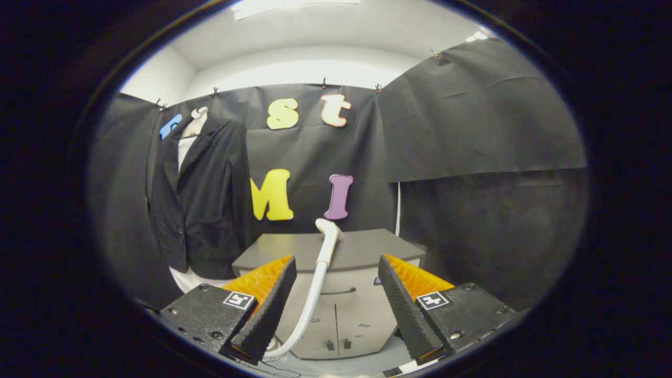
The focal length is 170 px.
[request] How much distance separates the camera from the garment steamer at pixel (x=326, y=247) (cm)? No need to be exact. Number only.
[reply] 43
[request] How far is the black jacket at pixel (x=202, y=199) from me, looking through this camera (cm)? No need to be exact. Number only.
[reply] 38
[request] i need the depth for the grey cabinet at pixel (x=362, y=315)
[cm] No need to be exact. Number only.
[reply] 37
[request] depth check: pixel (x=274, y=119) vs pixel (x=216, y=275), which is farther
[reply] pixel (x=274, y=119)
